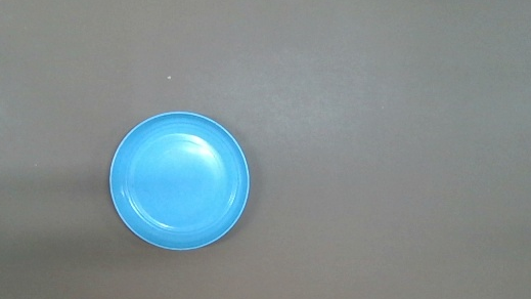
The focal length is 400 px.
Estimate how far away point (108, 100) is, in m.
0.558
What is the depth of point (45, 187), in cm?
57.1
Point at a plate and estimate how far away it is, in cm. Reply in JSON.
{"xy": [180, 174], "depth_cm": 56.9}
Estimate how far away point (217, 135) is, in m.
0.559
